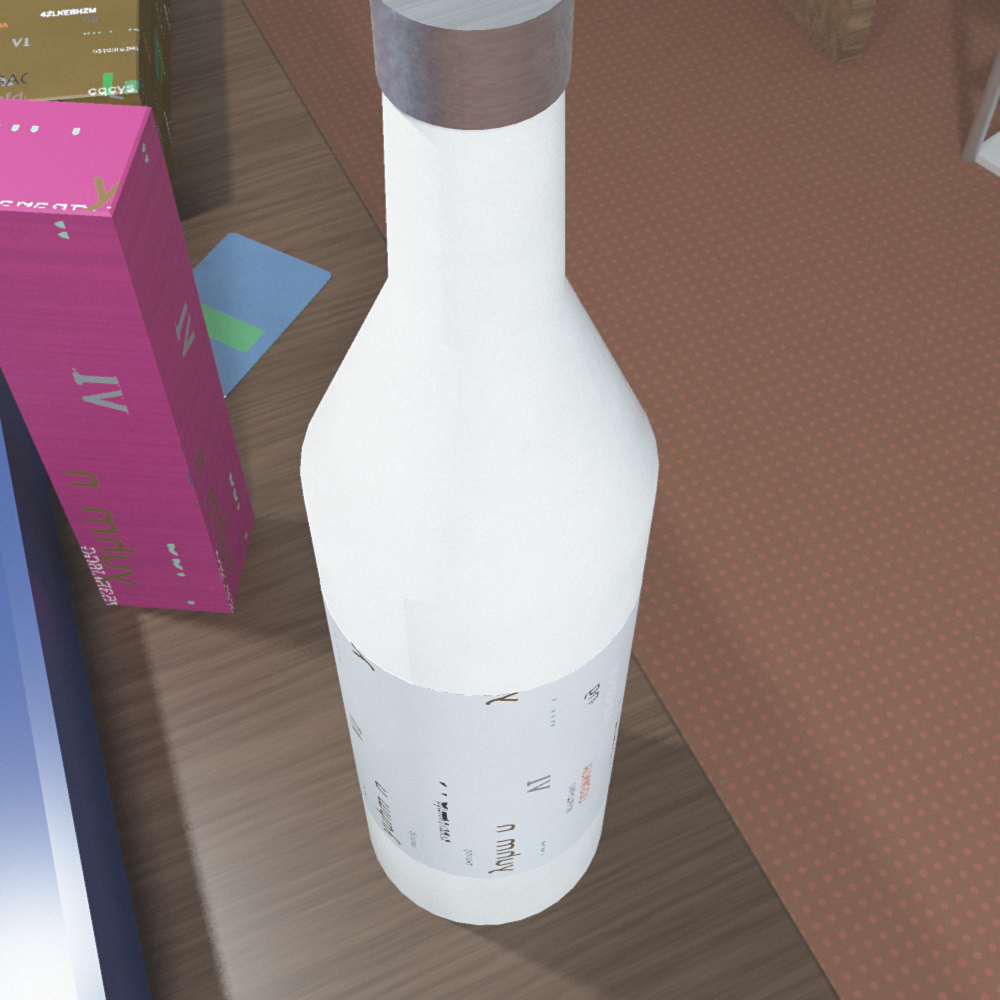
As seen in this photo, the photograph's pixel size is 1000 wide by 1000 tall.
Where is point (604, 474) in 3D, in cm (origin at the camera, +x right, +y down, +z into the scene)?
(2.0, -0.5, 26.4)

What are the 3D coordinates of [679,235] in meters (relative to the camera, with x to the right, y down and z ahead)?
(0.220, -0.324, 1.664)

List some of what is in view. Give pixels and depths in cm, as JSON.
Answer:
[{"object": "bottle", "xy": [479, 481], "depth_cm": 25.2}]

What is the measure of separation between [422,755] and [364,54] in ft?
5.568

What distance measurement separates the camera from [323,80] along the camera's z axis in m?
1.840

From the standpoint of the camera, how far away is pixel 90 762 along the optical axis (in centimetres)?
41.9

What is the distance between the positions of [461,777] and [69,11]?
0.402 meters

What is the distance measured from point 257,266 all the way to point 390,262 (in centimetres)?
36.1

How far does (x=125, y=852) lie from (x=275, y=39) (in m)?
1.657

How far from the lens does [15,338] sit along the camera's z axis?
0.370 metres

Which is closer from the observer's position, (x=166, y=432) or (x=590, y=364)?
(x=590, y=364)

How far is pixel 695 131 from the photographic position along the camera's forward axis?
1779 millimetres

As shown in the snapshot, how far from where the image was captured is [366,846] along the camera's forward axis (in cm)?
43.2

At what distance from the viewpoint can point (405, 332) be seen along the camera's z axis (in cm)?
24.2

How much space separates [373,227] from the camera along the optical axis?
598 mm

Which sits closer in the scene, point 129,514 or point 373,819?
point 373,819

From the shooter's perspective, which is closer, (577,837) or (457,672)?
(457,672)

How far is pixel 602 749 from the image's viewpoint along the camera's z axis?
35.5 centimetres
